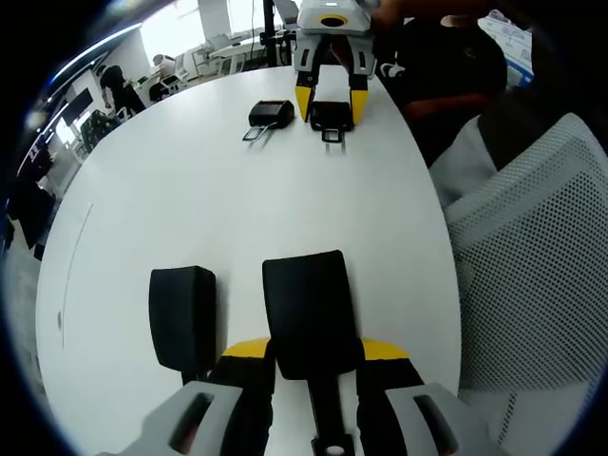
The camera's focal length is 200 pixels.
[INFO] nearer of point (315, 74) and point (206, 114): point (315, 74)
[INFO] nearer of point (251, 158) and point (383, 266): point (383, 266)
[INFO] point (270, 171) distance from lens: 190 mm
